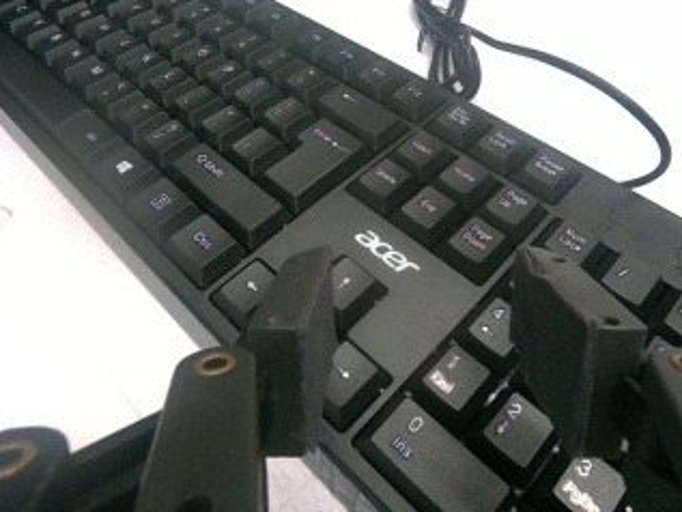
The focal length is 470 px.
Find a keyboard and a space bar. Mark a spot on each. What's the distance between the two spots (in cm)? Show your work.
Keyboard: pixel (250, 143), depth: about 16.7 cm
Space bar: pixel (41, 95), depth: about 19.0 cm
Gap in the image plane: about 9.5 cm
Depth gap = 19.0 - 16.7 = 2.3 cm
Straight-line distance = sqrt(gap in the image plane^2 + depth gap^2) = sqrt(9.5^2 + 2.3^2) = 9.8 cm
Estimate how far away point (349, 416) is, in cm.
11.7
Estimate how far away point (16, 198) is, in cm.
18.1
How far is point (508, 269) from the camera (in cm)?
14.2
